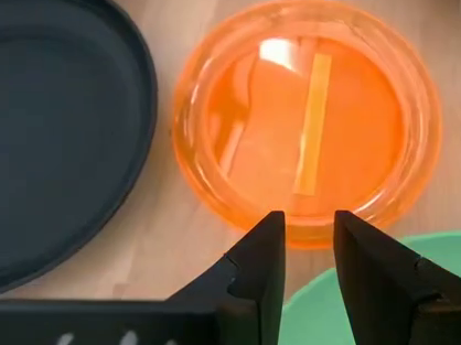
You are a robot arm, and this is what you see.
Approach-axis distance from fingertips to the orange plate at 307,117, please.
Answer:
Close to 121 millimetres.
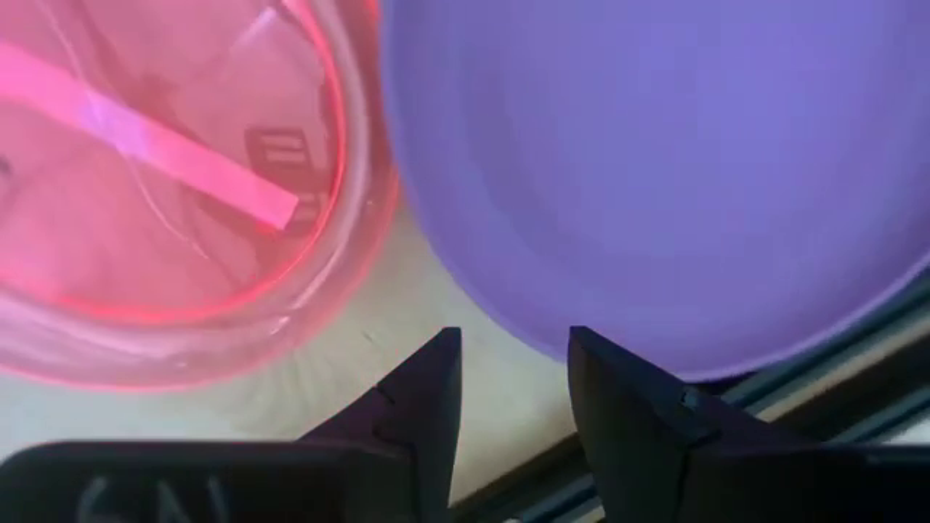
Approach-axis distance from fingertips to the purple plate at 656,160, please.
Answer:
Close to 62 millimetres.
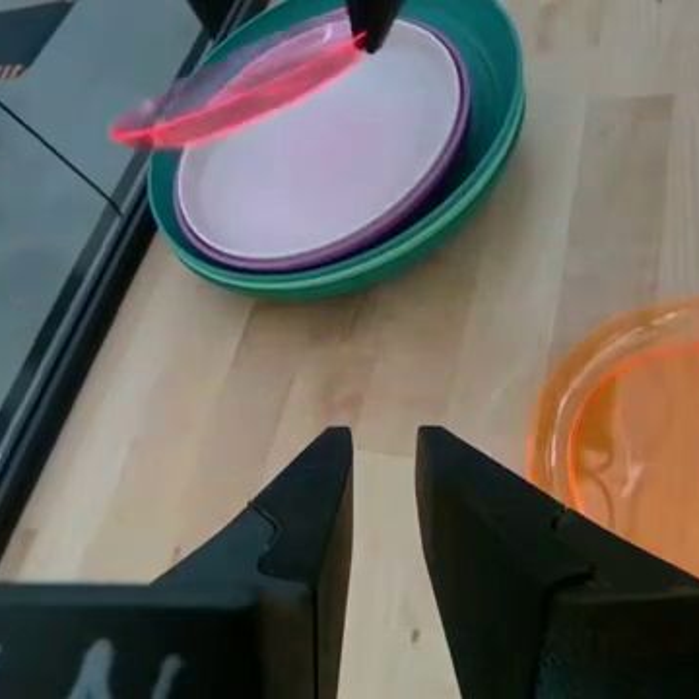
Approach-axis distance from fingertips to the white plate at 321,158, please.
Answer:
Close to 320 millimetres.
